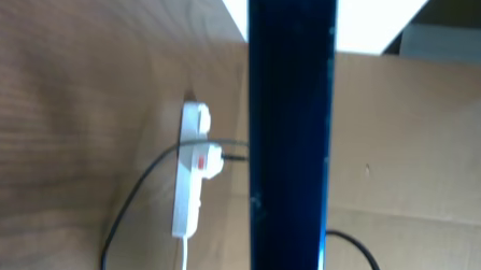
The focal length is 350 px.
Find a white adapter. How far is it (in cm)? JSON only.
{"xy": [200, 158], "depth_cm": 50.5}
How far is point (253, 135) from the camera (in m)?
0.05
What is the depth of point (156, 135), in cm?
43.7
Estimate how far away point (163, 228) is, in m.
0.50
